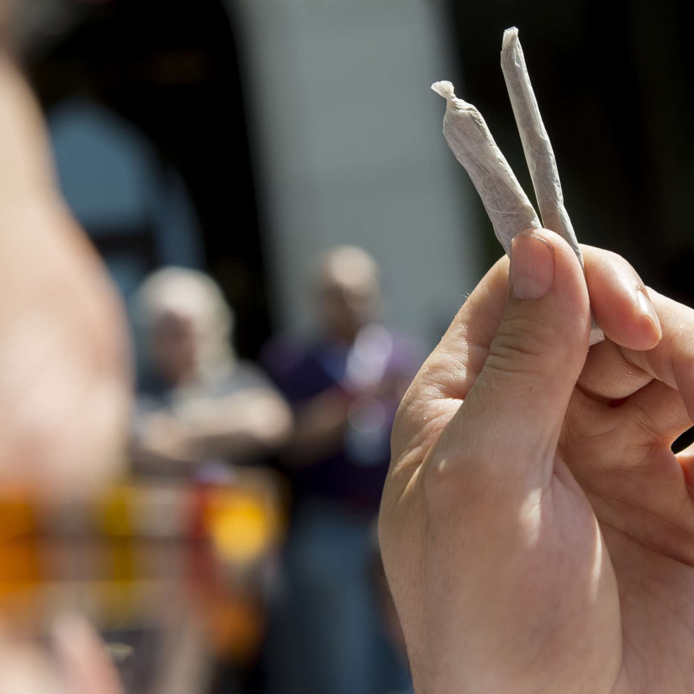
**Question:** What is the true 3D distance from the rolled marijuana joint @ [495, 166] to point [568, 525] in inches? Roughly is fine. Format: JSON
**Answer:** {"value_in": 4}

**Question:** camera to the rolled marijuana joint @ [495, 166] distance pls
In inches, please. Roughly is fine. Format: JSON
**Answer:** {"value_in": 15}

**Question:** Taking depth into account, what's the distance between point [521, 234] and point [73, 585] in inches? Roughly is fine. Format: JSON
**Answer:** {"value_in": 9}

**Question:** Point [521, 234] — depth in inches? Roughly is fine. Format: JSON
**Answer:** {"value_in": 16}

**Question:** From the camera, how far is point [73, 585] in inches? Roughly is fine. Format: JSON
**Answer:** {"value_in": 21}

